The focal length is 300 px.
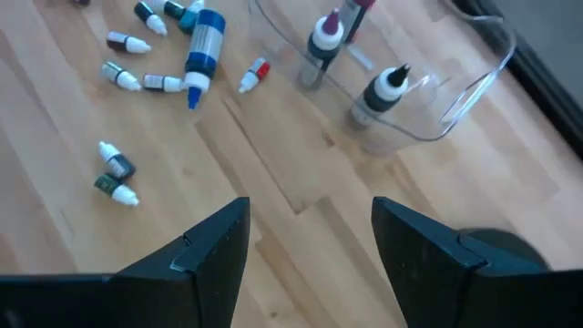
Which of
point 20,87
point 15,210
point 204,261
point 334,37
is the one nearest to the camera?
point 204,261

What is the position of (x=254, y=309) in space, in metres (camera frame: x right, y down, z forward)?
(-0.038, 0.154, 0.311)

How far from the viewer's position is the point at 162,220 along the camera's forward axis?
0.322 metres

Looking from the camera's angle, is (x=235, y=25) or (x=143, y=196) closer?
(x=143, y=196)

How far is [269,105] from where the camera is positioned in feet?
1.193

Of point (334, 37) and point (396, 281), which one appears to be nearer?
point (396, 281)

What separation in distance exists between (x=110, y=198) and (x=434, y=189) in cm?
37.4

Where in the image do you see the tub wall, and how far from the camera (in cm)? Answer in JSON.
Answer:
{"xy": [474, 95], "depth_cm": 39.6}

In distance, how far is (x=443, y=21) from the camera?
1.365ft

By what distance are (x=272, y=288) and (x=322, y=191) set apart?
0.390ft

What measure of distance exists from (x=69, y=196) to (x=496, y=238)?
0.473m

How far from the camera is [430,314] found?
0.073 metres

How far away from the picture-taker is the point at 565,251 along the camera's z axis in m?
0.362

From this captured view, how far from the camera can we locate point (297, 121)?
0.362 metres

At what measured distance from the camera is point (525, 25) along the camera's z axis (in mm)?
423

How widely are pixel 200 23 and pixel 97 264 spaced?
28.6cm

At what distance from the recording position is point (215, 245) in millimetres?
69

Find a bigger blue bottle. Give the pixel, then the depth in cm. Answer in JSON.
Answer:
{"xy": [207, 42], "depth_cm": 33.5}

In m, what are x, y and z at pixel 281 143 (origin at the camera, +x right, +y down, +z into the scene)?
(-0.011, -0.023, 0.354)
